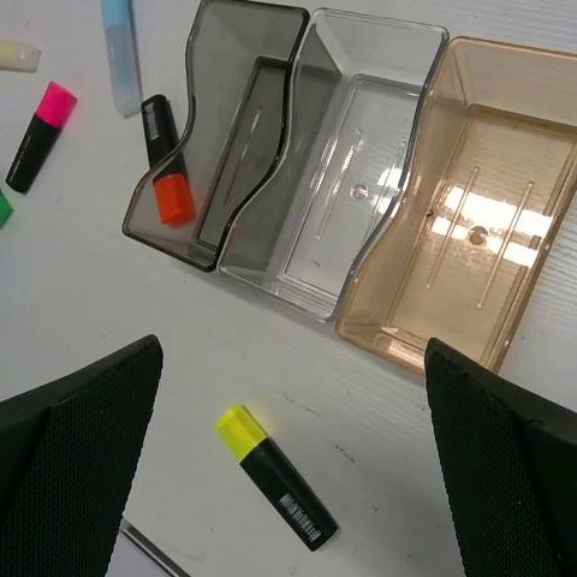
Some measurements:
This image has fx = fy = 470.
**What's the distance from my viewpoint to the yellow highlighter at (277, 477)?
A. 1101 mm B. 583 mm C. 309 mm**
C

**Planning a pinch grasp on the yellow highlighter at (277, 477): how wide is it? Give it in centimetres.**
2.7 cm.

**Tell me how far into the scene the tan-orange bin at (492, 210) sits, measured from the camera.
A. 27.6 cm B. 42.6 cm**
A

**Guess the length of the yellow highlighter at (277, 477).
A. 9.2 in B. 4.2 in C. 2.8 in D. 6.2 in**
B

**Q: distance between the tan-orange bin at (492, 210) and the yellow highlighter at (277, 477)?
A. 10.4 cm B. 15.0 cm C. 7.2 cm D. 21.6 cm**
D

